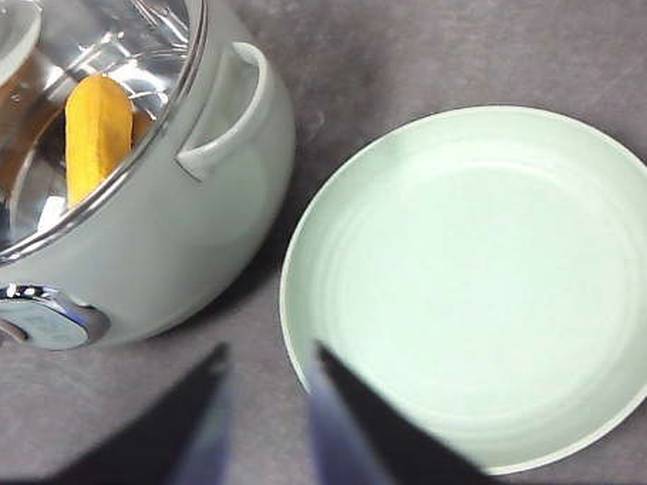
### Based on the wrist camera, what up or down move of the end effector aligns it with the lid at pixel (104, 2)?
6.2 cm up

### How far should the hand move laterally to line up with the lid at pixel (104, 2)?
11.1 cm left

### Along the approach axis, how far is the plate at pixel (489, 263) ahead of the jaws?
Roughly 19.7 cm

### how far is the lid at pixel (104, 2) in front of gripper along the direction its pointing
Roughly 34.3 cm

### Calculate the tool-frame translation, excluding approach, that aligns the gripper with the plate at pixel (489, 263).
11.7 cm right; 6.6 cm down

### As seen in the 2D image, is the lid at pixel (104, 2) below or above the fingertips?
Above

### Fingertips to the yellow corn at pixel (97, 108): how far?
Roughly 32.7 cm

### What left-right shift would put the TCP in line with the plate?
11.7 cm right

